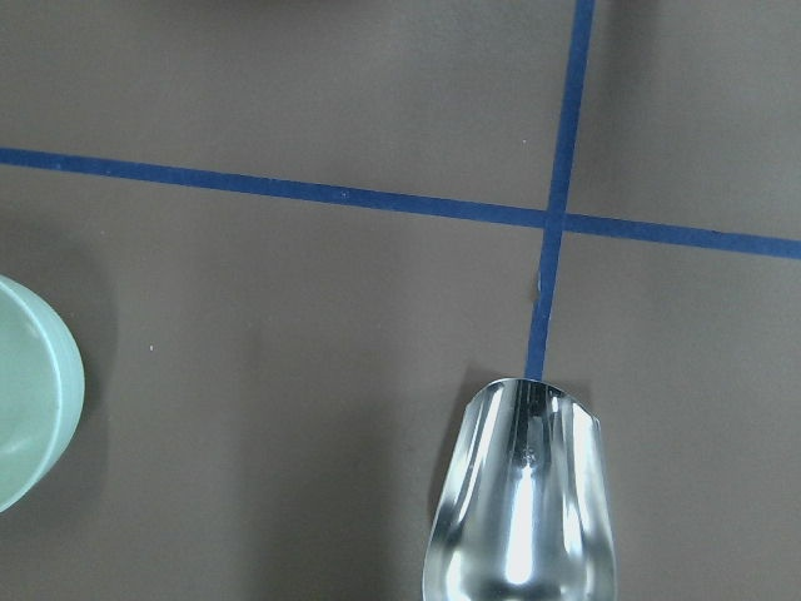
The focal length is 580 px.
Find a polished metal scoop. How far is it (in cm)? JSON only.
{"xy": [521, 532], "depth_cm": 30.0}
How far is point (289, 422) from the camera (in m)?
0.333
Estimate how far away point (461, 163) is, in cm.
32.2
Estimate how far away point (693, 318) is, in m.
0.317
